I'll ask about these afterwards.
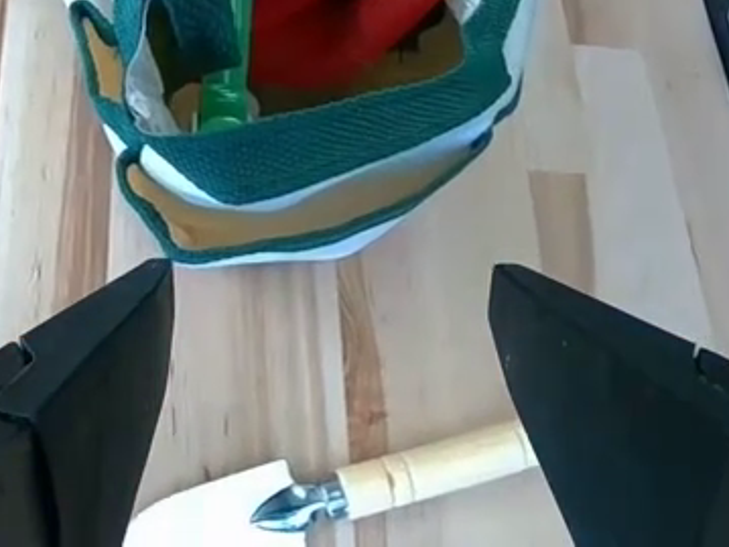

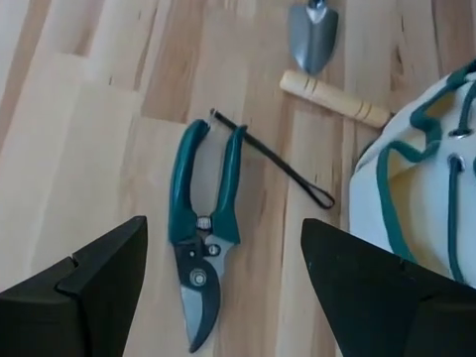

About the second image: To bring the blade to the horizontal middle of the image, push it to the left.
